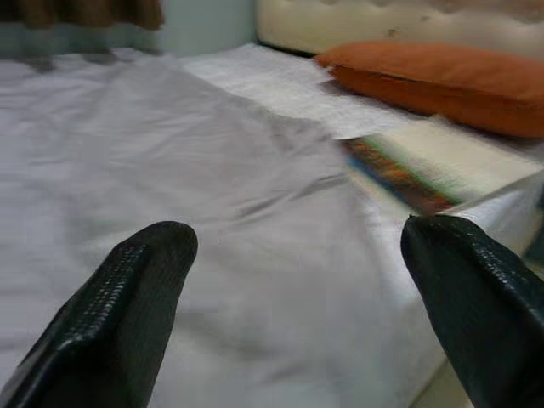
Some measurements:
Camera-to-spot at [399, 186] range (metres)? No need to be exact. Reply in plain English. From where the picture was taken, the spot at [399, 186] is about 0.46m away.
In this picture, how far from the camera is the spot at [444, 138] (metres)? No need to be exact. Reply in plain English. Judging by eye, the spot at [444, 138] is 0.58m from the camera.
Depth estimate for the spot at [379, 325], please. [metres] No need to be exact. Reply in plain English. From the viewpoint of this photo, the spot at [379, 325] is 0.24m away.
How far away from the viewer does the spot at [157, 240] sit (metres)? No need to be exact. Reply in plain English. The spot at [157, 240] has a depth from the camera of 0.08m.
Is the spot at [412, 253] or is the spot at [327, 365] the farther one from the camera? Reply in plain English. Comparing the spot at [327, 365] and the spot at [412, 253], the more distant object is the spot at [327, 365].
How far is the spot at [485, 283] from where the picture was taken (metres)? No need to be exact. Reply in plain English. The z-distance from the camera to the spot at [485, 283] is 0.07m.
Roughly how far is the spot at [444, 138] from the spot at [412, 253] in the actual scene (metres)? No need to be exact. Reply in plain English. The direct distance between the spot at [444, 138] and the spot at [412, 253] works out to 0.56m.
